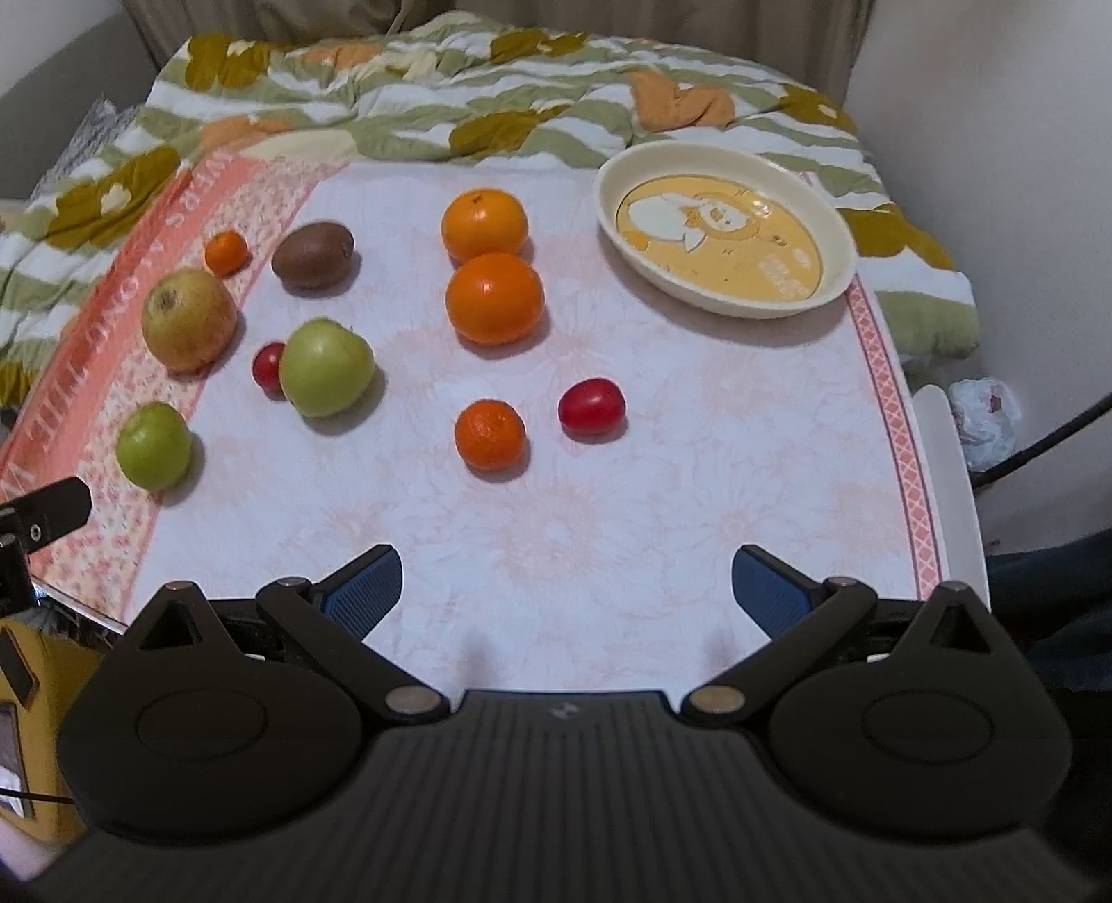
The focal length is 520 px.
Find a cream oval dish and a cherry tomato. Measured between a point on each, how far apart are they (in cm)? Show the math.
Cream oval dish: at (720, 227), depth ≈ 36.9 cm
Cherry tomato: at (592, 406), depth ≈ 26.7 cm
Difference across the image ≈ 18.0 cm
Depth difference = 36.9 - 26.7 = 10.2 cm
Total distance = √(difference across the image² + depth difference²) = √(18.0² + 10.2²) = 20.7 cm
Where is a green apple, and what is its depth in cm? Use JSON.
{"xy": [326, 368], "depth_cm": 25.1}
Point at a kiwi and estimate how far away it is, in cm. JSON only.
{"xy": [314, 255], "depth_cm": 31.0}
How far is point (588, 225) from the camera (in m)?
0.37
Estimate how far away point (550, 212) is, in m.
0.38
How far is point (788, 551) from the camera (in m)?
0.25
